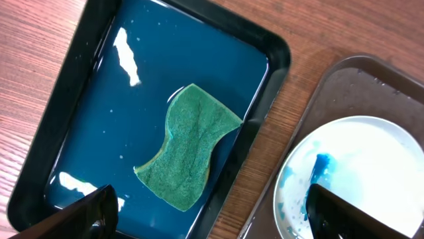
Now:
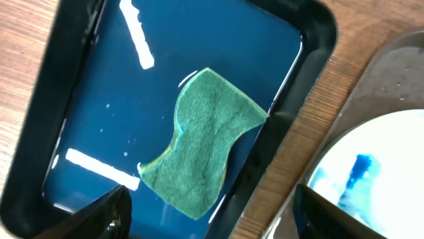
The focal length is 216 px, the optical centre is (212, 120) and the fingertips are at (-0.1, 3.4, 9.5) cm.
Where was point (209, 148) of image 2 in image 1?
[194, 149]
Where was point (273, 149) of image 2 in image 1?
[247, 149]
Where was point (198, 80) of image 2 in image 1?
[185, 93]
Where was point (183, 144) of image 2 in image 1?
[173, 146]
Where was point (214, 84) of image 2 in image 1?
[198, 96]
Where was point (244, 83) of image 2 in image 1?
[222, 96]
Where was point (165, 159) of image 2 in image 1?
[158, 159]
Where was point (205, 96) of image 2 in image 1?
[190, 106]
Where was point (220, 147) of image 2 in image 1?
[203, 148]
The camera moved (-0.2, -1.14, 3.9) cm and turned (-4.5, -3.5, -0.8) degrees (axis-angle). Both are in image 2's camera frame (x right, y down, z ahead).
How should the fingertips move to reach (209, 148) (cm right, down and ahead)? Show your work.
Match in image 1: (194, 149)
Lens distortion: small
With the camera's turn undone = (194, 149) rotated by (4.5, 3.5, 0.8) degrees = (207, 132)
Disparity in y = 132 − 148 = -16 px
Pixels from centre = 132 − 120 = 12 px
Depth = (focal length × move down − pixels from centre × move ahead) ÷ disparity = (216 × (-1.14) − 12 × 3.9) ÷ (-16) = (-246.24 − 46.8) ÷ (-16) = -293.04 ÷ (-16) = 18.3 cm
Right of the camera = (x − centre x) × depth ÷ focal length = (209 − 212) × 18.3 ÷ 216 = -0.3 cm
Down from the camera = (y − centre y) × depth ÷ focal length = (148 − 120) × 18.3 ÷ 216 = 2.4 cm
From the fingertips = (right, down, depth) − fingertips = (-0.3, 2.4, 18.3) − (-0.1, 3.4, 9.5) = (-0.2, -1.0, 8.8) cm
Between the fingers? no
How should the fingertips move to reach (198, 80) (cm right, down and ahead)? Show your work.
Match in image 1: (185, 93)
Lens distortion: small
With the camera's turn undone = (185, 93) rotated by (4.5, 3.5, 0.8) degrees = (199, 75)
Disparity in y = 75 − 80 = -5 px, too small to triangulate
Depth by eye ≈ 16.3 cm
Right of the camera = (x − centre x) × depth ÷ focal length = (198 − 212) × 16.3 ÷ 216 = -1.1 cm
Down from the camera = (y − centre y) × depth ÷ focal length = (80 − 120) × 16.3 ÷ 216 = -3.0 cm
From the fingertips = (right, down, depth) − fingertips = (-1.1, -3.0, 16.3) − (-0.1, 3.4, 9.5) = (-1.0, -6.4, 6.8) cm
Between the fingers? no
